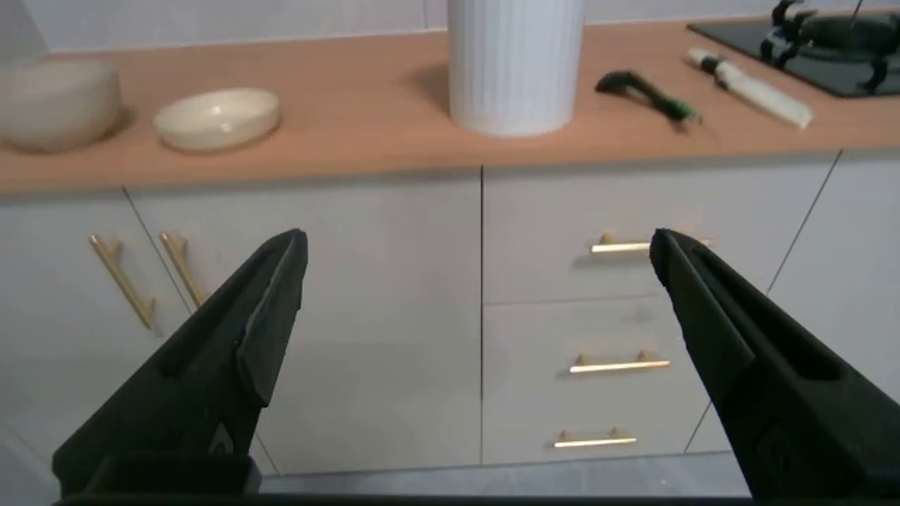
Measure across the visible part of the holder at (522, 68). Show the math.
True span ≈ 12.8 cm
Endpoints: (449, 68), (578, 68)
Span in the image = 578 - 449 = 129 px
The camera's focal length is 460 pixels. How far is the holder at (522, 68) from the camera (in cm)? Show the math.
Depth = focal length · true span / span in the image = 460 · 12.8 / 129 = 45.6 cm
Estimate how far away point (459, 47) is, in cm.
44.7
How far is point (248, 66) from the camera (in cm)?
74.6
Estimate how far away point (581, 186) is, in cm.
48.8
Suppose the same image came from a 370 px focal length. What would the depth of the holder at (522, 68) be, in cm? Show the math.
Depth = focal length · true span / span in the image = 370 · 12.8 / 129 = 36.7 cm
